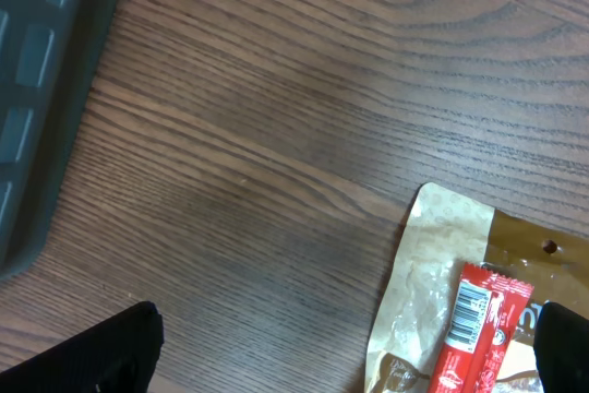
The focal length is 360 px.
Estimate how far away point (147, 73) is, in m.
0.20
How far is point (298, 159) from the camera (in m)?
0.20
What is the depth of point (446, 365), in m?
0.18
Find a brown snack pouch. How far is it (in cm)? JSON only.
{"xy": [459, 233], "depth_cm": 19.3}
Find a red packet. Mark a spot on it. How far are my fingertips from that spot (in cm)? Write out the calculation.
Where the fingertips would meet: at (340, 322), depth: about 9.5 cm
Red packet: at (493, 295), depth: about 17.2 cm
Ahead = object depth - fingertip depth = 17.2 - 9.5 = 7.7 cm
Right of the fingertips: about 7.3 cm
Down from the fingertips: about 1.4 cm
Total distance = sqrt(ahead^2 + right^2 + down^2) = sqrt(7.7^2 + 7.3^2 + 1.4^2) = 10.7 cm
